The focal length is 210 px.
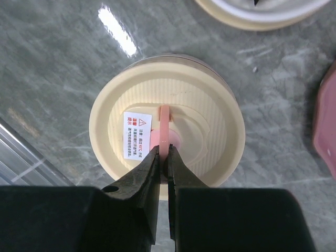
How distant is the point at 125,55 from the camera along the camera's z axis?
0.193 metres

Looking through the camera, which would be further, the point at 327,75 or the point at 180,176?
the point at 327,75

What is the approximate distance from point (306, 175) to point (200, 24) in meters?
0.200

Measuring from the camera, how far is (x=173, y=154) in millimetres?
124

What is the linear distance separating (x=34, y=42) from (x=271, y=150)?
262 millimetres

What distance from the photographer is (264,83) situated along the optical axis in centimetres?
19.3

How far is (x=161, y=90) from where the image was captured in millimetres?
139

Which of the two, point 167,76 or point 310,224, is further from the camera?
point 310,224

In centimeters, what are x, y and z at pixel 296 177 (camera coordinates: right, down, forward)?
(14.3, 6.0, 23.4)

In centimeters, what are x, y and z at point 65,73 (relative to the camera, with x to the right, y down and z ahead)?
(-10.7, -5.1, 20.6)

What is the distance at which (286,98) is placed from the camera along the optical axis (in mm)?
197

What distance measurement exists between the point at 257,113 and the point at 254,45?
0.065 m

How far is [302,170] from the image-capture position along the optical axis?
0.230 metres

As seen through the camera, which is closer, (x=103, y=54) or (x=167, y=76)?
(x=167, y=76)

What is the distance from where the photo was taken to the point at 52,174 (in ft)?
0.867

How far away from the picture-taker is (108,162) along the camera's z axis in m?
0.164

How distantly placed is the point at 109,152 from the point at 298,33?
186 millimetres
